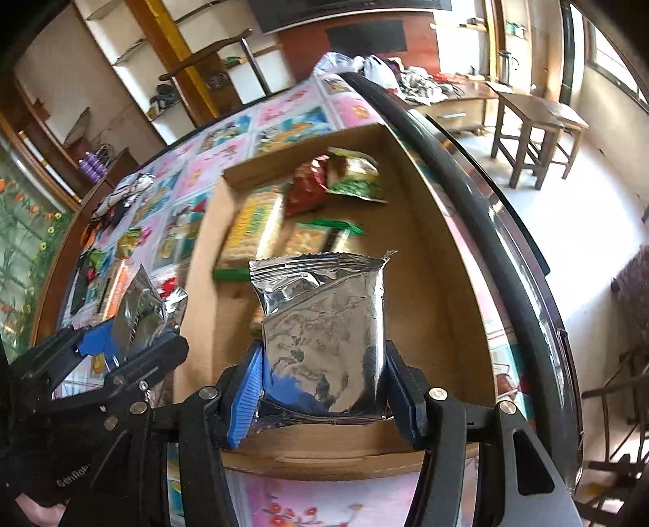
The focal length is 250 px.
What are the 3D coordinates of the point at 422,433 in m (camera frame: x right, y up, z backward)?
(0.031, -0.047, -0.062)

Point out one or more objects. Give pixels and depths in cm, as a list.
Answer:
- cardboard box (425, 251): 18.3 cm

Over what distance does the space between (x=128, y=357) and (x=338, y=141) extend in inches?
10.87

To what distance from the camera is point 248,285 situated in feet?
0.717

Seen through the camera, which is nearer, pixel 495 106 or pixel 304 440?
pixel 304 440

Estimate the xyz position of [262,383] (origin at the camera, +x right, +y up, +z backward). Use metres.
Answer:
(-0.025, -0.045, -0.101)

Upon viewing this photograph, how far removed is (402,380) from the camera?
0.084 meters

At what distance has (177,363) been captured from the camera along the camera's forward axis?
0.381 feet

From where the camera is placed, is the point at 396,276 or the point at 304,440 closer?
the point at 304,440

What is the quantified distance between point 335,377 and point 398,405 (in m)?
0.029

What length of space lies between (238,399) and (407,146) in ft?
0.996

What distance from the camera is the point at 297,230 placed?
0.664 ft

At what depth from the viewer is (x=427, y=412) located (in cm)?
6.9

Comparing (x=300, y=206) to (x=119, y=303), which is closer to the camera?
(x=300, y=206)

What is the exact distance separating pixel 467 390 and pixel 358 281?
102 mm

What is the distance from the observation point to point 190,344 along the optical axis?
0.591ft

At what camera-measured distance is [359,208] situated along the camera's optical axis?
221 mm

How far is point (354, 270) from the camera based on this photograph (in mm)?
113
